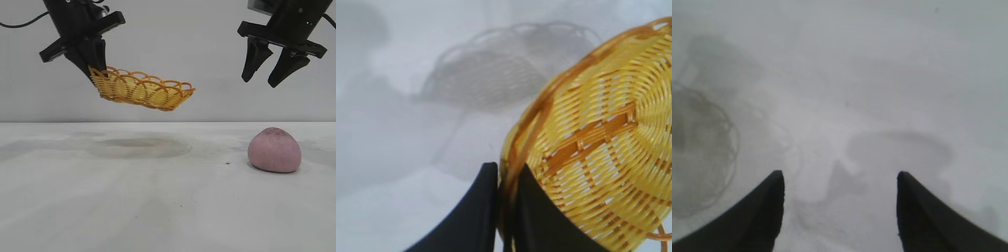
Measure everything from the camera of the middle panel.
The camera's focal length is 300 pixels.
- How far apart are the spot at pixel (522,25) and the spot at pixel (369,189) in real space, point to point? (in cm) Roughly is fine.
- 18 centimetres
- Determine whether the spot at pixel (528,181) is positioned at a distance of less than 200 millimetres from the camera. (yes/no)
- yes
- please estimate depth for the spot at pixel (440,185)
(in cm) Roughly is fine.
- 25 centimetres
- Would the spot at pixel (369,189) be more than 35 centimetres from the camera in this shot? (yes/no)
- no
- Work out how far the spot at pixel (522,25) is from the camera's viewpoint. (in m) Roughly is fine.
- 0.25 metres
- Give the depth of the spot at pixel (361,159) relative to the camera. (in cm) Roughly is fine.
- 23 centimetres
